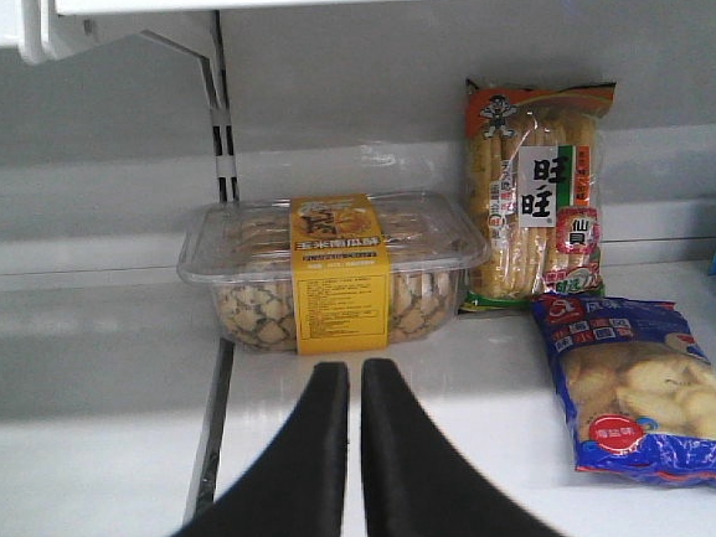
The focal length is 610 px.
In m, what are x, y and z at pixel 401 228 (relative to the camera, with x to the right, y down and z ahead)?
(0.036, -0.033, 0.507)

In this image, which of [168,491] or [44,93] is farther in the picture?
[44,93]

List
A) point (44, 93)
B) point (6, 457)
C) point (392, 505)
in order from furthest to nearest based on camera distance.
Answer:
point (44, 93) → point (6, 457) → point (392, 505)

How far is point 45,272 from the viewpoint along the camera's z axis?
60.8 cm

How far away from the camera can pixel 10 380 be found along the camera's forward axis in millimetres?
487

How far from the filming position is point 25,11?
182mm

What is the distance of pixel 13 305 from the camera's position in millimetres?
589

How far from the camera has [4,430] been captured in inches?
17.05

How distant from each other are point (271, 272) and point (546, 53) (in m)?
0.31

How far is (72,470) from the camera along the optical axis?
39.8cm

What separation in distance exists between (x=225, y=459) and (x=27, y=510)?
0.384 ft

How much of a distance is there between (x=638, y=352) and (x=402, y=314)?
168 mm

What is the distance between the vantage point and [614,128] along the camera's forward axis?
1.901 ft

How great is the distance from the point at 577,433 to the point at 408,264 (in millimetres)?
159

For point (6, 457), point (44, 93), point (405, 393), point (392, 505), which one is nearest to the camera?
point (392, 505)

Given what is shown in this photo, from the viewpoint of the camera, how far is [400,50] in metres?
0.53

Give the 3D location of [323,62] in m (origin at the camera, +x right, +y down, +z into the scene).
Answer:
(-0.030, -0.180, 0.532)

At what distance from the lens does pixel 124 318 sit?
56.4cm

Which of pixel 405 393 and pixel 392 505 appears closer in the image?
pixel 392 505

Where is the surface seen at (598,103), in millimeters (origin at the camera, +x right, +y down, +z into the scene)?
(210, -145, 539)

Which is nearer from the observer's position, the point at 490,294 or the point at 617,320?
the point at 617,320

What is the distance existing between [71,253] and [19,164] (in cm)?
9.6

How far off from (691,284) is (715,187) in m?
0.10
